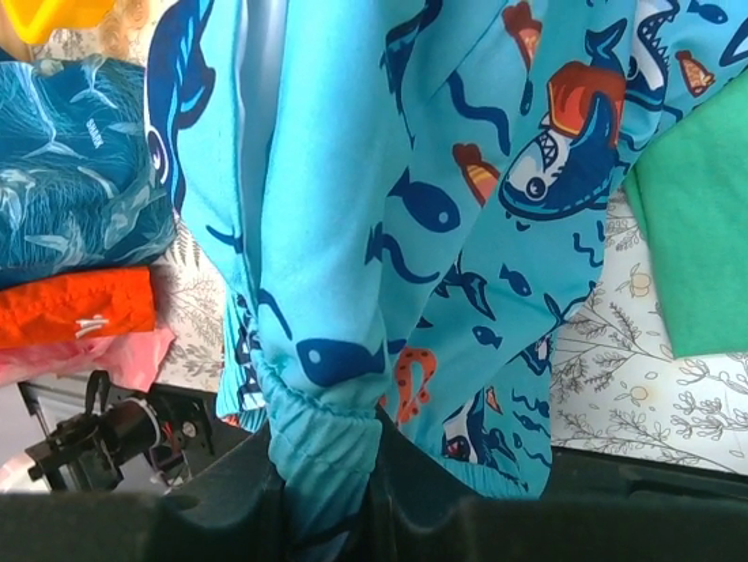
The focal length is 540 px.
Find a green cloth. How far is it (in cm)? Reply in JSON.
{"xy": [698, 187], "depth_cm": 25.3}
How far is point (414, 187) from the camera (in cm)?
13.2
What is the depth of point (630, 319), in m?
0.31
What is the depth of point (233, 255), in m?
0.10
